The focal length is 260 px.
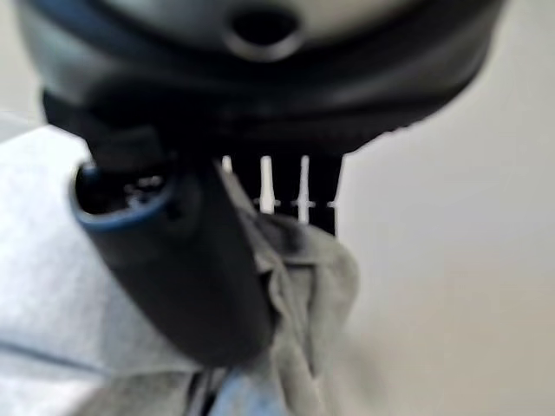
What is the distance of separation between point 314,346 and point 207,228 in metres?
0.07

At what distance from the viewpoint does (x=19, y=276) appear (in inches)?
2.97

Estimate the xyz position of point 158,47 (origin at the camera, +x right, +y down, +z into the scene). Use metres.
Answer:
(-0.021, -0.029, 0.045)

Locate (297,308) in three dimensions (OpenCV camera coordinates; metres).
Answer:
(0.008, 0.036, 0.102)

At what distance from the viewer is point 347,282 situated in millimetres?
111

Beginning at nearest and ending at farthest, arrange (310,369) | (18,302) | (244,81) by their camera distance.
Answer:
(244,81)
(18,302)
(310,369)

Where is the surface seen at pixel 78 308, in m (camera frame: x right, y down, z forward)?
(-0.060, 0.027, 0.079)

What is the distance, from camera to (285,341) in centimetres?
9.5

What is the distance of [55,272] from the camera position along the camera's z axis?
0.254 ft

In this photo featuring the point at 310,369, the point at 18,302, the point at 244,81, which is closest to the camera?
the point at 244,81

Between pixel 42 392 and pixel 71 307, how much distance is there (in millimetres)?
29

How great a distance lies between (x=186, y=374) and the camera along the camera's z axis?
0.09 meters

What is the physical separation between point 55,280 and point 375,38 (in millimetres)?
103

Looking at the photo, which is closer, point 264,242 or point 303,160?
point 264,242

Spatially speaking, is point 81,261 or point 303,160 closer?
point 81,261

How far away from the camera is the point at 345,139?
68mm

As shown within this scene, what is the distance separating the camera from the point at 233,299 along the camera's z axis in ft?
0.24

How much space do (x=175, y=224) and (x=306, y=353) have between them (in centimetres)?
7.6

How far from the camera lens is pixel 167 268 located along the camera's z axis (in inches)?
2.55

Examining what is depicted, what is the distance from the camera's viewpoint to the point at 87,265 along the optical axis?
0.08 meters

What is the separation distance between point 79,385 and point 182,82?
0.309 ft

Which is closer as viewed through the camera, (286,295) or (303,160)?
(286,295)
